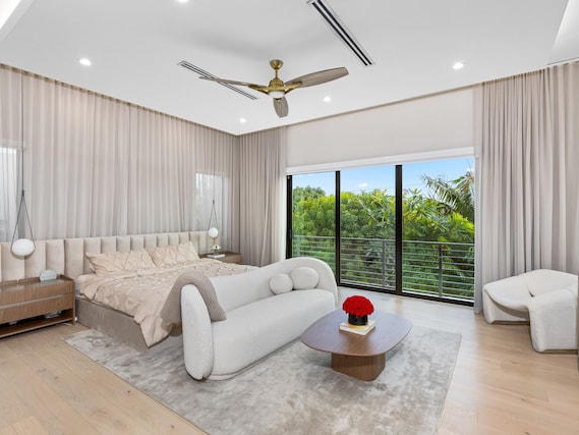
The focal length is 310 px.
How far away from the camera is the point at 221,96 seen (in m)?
4.08

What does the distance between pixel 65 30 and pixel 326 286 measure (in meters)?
3.62

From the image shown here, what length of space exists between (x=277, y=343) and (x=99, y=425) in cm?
140

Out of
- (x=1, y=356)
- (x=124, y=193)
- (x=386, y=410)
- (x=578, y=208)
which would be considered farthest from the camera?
(x=124, y=193)

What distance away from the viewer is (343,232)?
5.52 metres

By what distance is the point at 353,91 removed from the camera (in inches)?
155

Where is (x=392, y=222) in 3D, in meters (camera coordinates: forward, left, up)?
(5.00, -1.66, -0.08)

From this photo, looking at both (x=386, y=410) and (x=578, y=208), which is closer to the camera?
(x=386, y=410)

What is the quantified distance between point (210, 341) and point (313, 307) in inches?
50.6

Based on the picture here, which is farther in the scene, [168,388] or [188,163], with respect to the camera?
[188,163]

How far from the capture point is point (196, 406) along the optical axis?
81.2 inches

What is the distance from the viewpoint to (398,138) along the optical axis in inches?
187

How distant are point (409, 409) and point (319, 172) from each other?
4.20 metres

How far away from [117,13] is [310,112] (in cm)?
292

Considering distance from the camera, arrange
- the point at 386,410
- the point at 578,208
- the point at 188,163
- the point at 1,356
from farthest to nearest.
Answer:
the point at 188,163
the point at 578,208
the point at 1,356
the point at 386,410

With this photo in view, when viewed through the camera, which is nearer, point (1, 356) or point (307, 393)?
point (307, 393)

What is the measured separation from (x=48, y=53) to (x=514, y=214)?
5495mm

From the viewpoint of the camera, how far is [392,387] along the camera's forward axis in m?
2.32

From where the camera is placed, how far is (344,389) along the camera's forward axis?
228cm

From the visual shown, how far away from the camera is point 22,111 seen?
360 cm

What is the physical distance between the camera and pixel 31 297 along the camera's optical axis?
10.4ft

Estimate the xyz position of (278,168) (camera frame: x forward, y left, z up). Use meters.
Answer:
(5.95, 0.22, 0.95)

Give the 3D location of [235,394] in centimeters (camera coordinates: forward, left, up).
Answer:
(220, 39, -127)
